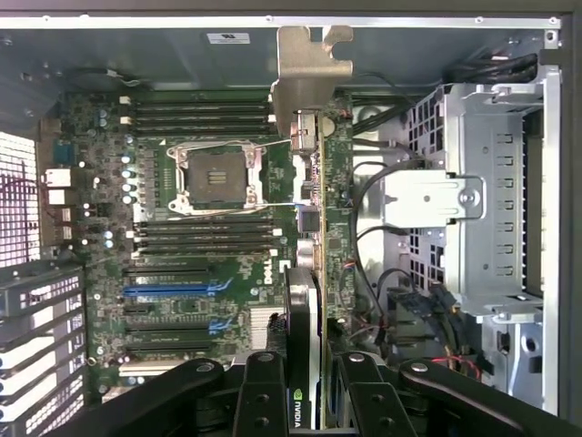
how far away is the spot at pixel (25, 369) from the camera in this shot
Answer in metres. 0.286 m.
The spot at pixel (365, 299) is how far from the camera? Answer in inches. 15.3 in.
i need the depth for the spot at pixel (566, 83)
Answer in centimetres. 23.7 cm.
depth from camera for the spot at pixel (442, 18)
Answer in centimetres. 23.1 cm.
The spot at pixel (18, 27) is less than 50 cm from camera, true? Yes.
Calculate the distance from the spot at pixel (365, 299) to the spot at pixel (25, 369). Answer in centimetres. 31.5 cm.
